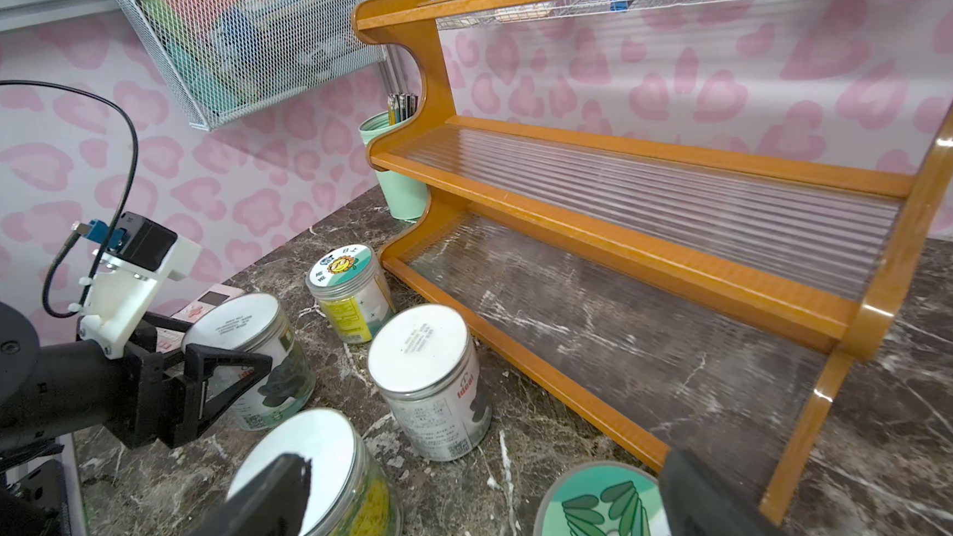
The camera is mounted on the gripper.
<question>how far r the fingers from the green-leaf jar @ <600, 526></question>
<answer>14.0 cm</answer>
